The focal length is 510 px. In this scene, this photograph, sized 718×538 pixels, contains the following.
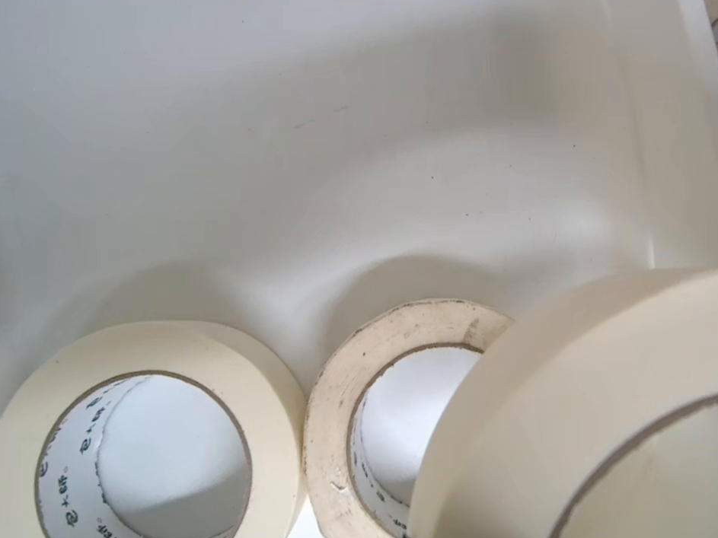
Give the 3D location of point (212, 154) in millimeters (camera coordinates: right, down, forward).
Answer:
(-66, -51, 270)

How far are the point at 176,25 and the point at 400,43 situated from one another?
0.349ft

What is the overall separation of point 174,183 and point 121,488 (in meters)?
0.135

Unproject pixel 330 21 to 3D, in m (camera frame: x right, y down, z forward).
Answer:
(-0.011, -0.114, 0.267)

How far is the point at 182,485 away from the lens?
0.856 feet

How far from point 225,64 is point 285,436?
168 millimetres

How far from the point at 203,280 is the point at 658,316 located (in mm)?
227

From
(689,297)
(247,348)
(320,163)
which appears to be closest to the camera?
(689,297)

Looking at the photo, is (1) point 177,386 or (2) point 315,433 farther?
(1) point 177,386

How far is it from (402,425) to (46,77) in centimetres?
22.6

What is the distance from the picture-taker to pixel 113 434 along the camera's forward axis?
266 mm

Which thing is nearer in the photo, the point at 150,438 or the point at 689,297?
the point at 689,297

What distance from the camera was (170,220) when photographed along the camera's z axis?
0.270m

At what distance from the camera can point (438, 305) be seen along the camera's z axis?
21.5cm

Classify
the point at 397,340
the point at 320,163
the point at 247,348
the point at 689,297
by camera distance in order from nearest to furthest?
1. the point at 689,297
2. the point at 397,340
3. the point at 247,348
4. the point at 320,163

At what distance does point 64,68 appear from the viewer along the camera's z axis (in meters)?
0.281

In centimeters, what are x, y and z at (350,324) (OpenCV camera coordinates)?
(-0.1, 2.6, 25.6)

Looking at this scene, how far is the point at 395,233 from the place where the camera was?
0.839 feet

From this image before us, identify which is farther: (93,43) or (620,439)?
(93,43)

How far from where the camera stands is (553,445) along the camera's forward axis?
0.072 m

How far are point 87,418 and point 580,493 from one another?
9.09 inches

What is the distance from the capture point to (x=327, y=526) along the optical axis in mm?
214

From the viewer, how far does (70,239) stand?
27.5cm
